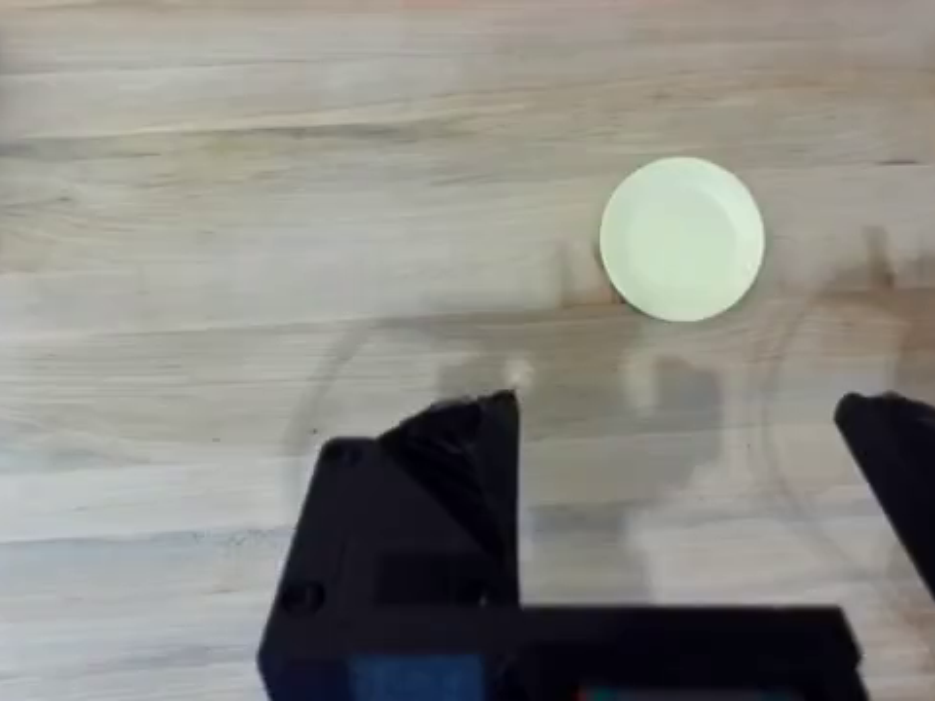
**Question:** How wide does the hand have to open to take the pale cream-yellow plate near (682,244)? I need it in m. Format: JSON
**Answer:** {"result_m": 0.114}

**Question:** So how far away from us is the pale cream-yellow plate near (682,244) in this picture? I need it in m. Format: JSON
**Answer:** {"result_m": 0.496}

